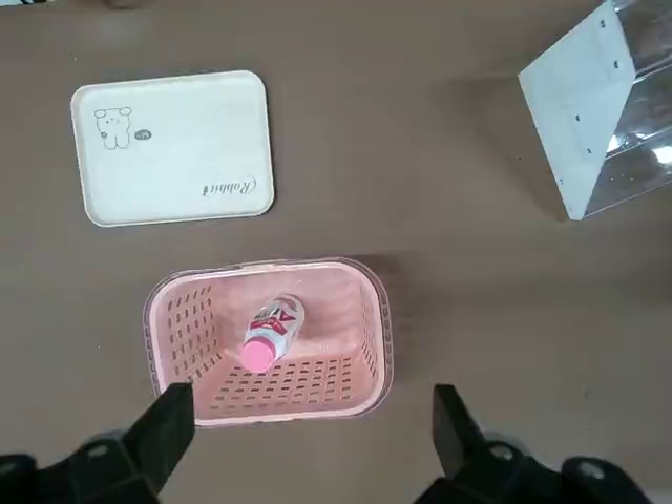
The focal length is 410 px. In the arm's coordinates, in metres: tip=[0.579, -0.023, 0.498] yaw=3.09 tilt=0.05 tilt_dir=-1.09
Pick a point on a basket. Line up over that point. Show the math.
Basket: pixel (285, 390)
Where the gripper would land: (346, 263)
Offset right in the picture: about -0.084 m
Offset up in the picture: about -0.170 m
Picture right, in the arm's axes = (cos(yaw), sin(yaw)) = (cos(3.09), sin(3.09)) = (-0.999, 0.052)
Picture up, in the arm's axes = (-sin(yaw), cos(yaw)) = (-0.052, -0.999)
Move = offset right * picture right + offset up * picture up = -0.084 * (-0.999, 0.052) + (-0.170) * (-0.052, -0.999) = (0.093, 0.165) m
Goal = tip + move = (0.579, -0.023) + (0.093, 0.165) = (0.672, 0.142) m
Length of the move = sqrt(0.093^2 + 0.165^2) = 0.189 m
Lined up already (within 0.02 m)? 0.189 >= 0.02, so no
